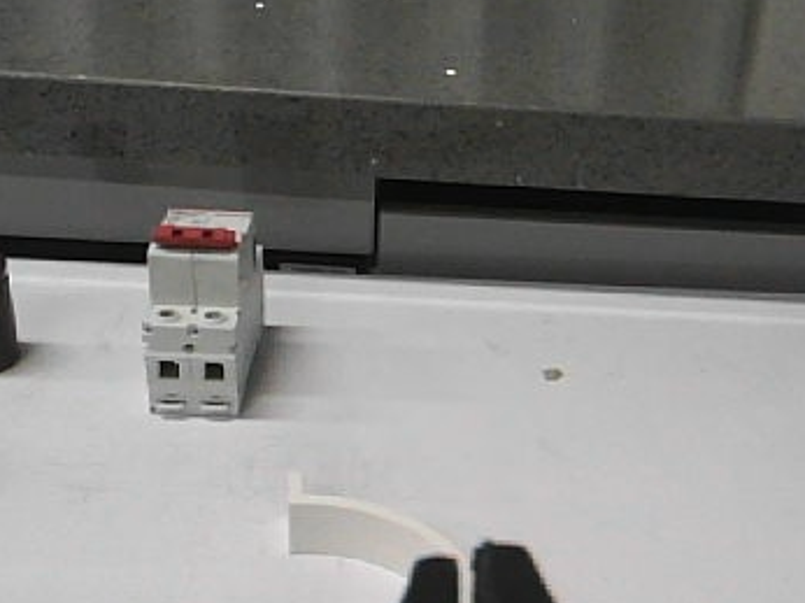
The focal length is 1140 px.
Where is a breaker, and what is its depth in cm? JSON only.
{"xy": [201, 331], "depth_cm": 44.5}
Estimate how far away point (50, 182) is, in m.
0.564
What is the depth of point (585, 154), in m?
0.552
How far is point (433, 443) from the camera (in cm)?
46.2
